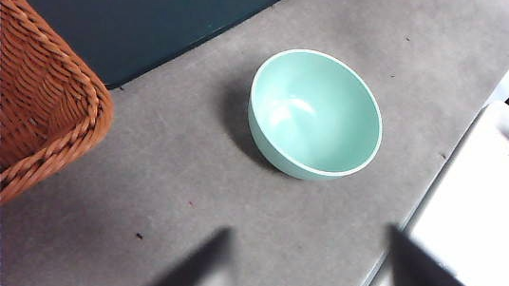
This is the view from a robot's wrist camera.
Is the pale mint-green round ceramic bowl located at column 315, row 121 left or right of the gripper, and by how much? (Unit: cm) Probably 0.3 cm to the right.
What about the brown woven wicker basket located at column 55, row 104, within 20 cm of the jaw tips? Yes or no? No.
Measured only along the gripper's pointing direction, how far away from the fingertips is the pale mint-green round ceramic bowl? (Unit: cm) The pale mint-green round ceramic bowl: 28.3 cm.
